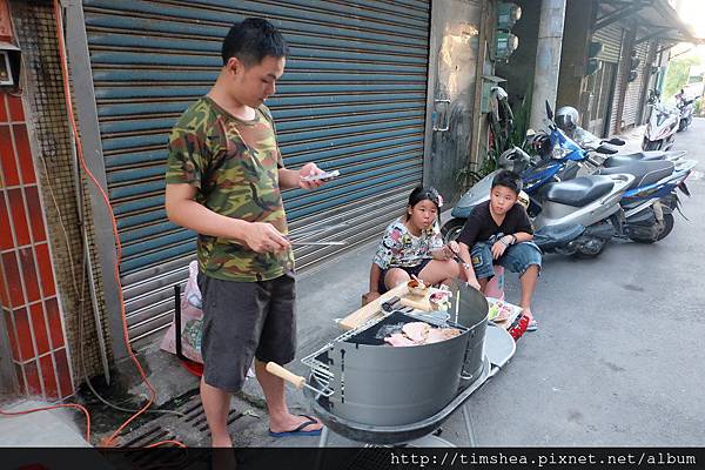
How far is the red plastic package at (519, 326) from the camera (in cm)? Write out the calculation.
Opposite edges: (527, 317), (512, 337)
True span ≈ 16.8 cm
Span in pixels = sqrt((527 - 512)^2 + (337 - 317)^2) = 25 px
Focal length ≈ 490 px
Distance from the camera = focal length * true span / span in pixels = 490 * 16.8 / 25 = 329.3 cm
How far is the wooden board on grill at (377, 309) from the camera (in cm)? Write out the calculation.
Opposite edges: (340, 328), (408, 288)
True span ≈ 41.2 cm
Span in pixels = sqrt((408 - 340)^2 + (328 - 288)^2) = 79 px
Distance from the camera = focal length * true span / span in pixels = 490 * 41.2 / 79 = 255.5 cm
